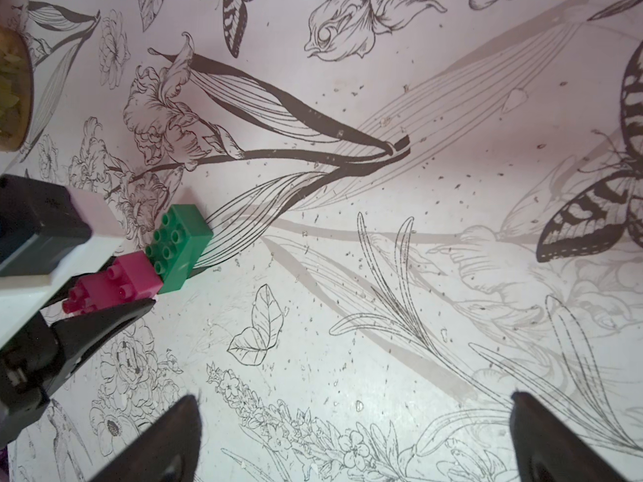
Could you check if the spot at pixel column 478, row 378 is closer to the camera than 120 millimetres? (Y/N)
N

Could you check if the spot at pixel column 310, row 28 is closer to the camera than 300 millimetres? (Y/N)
Y

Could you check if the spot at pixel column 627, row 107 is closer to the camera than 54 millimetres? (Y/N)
N

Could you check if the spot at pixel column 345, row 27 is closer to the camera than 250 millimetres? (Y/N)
Y

